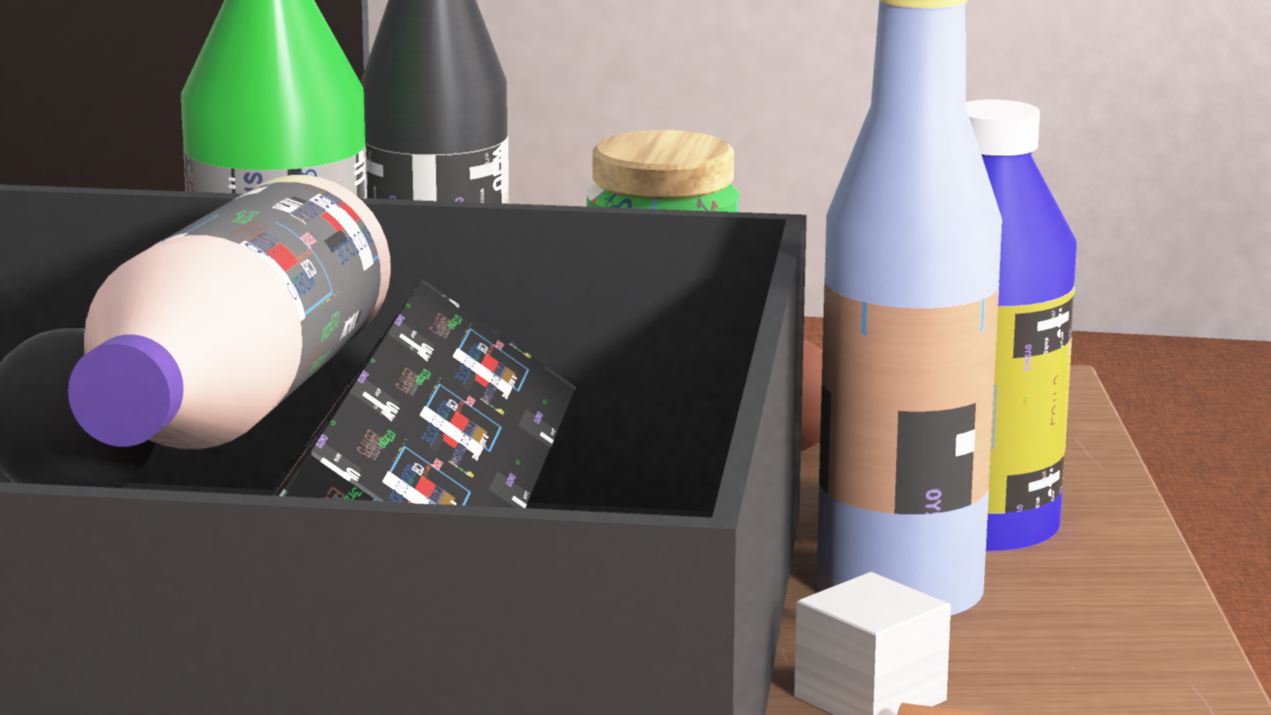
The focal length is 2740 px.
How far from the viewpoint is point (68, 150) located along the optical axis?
12.057 feet

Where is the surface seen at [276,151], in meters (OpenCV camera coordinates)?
(-0.134, -0.077, 1.028)

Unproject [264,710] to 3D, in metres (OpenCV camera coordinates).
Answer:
(-0.103, 0.098, 0.763)

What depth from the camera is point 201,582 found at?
29.62 inches

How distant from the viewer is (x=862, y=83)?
12.895 ft

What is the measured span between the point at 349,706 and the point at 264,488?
12.41 inches

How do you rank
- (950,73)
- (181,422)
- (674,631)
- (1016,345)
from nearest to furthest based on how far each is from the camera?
(674,631) < (181,422) < (950,73) < (1016,345)

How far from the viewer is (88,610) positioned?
0.759 meters

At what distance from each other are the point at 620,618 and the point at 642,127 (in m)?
3.289

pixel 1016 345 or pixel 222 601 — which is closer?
pixel 222 601

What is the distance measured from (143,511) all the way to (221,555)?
2.4 centimetres

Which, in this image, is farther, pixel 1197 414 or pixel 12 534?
pixel 1197 414

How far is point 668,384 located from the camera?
103.0 cm

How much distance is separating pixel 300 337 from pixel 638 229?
0.642 ft

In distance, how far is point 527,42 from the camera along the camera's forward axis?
13.090 ft

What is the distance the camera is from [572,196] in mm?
4056

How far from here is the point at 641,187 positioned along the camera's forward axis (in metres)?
1.104
